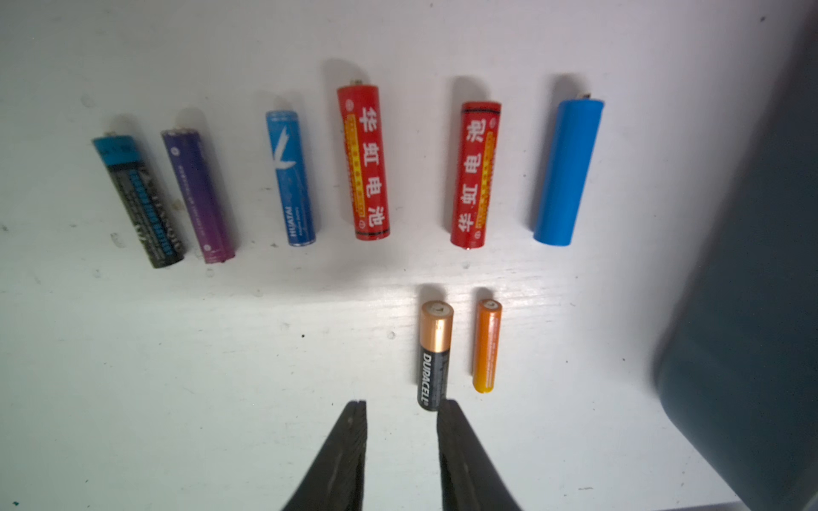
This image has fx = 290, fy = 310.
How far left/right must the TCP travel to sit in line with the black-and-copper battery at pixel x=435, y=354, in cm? Seen from the wrist camera, the black-and-copper battery at pixel x=435, y=354 is offset from the fingertips by 1.2 centimeters to the right.
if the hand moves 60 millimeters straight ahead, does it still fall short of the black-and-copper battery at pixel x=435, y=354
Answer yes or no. no
